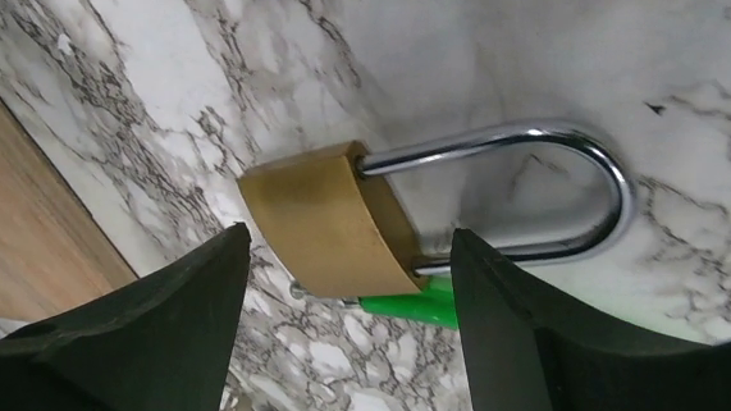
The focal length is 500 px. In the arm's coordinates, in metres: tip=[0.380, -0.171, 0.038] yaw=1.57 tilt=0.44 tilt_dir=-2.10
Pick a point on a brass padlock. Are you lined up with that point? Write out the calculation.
Brass padlock: at (324, 208)
Where the gripper would land: (357, 230)
Error right in the image ≈ -0.010 m
Error up in the image ≈ 0.006 m
Image right, in the arm's axes = (cos(yaw), sin(yaw)) = (cos(1.57), sin(1.57)) = (0.001, 1.000)
Image up, in the arm's axes = (-sin(yaw), cos(yaw)) = (-1.000, 0.001)
Move = error right * image right + error up * image up = -0.010 * (0.001, 1.000) + 0.006 * (-1.000, 0.001) = (-0.006, -0.010) m
Goal = tip + move = (0.380, -0.171) + (-0.006, -0.010) = (0.374, -0.181) m
Length of the move = sqrt((-0.006)^2 + (-0.010)^2) = 0.012 m
Lined up (within 0.02 m)? 0.012 < 0.02, so yes
